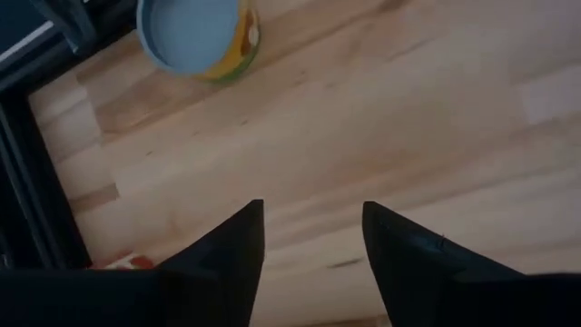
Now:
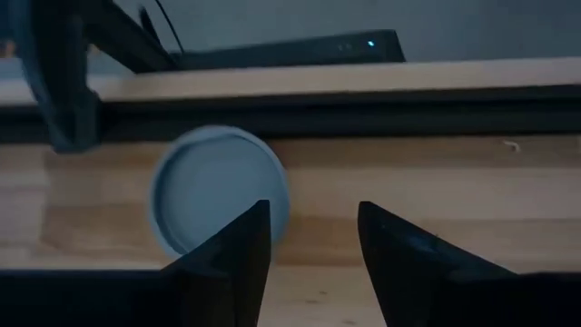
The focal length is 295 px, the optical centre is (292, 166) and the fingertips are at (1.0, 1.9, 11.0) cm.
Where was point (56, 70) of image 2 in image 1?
out of view
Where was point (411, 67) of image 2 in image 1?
out of view
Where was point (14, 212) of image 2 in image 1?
[78, 123]
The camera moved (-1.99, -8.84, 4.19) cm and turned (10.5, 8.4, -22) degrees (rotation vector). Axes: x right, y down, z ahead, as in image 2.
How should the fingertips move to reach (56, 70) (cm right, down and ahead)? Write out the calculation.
In image 1: out of view, so can't triangulate
Depth by eye ~ 13.5 cm
Right of the camera ~ -11.0 cm
Down from the camera ~ -4.4 cm
Offset = (right, down, depth) - fingertips = (-11.0, -4.4, 13.5) - (1.0, 1.9, 11.0) = (-12.0, -6.3, 2.5) cm
Would closing now pinch that exact spot? no
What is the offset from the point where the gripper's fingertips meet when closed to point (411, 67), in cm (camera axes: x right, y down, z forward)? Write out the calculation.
In image 1: out of view, so can't triangulate
Depth by eye ~ 13.9 cm
Right of the camera = (x - centre x) * depth / focal length = (411 - 292) * 13.9 / 295 = 5.6 cm
Down from the camera = (y - centre y) * depth / focal length = (67 - 166) * 13.9 / 295 = -4.7 cm
Offset = (right, down, depth) - fingertips = (5.6, -4.7, 13.9) - (1.0, 1.9, 11.0) = (4.6, -6.6, 2.9) cm
Would closing now pinch that exact spot? no
